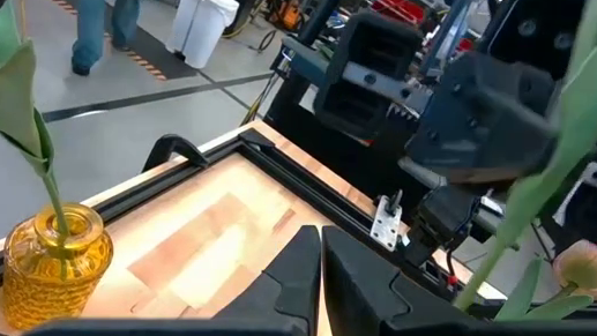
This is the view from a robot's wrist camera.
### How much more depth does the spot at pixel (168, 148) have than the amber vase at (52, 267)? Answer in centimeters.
28.6 centimetres.

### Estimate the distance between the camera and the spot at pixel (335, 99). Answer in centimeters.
20.7 centimetres.

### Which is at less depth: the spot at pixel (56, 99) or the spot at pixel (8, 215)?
The spot at pixel (8, 215).

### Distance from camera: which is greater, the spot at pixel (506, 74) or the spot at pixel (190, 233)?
The spot at pixel (190, 233).

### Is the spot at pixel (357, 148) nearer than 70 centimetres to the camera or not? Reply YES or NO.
NO.

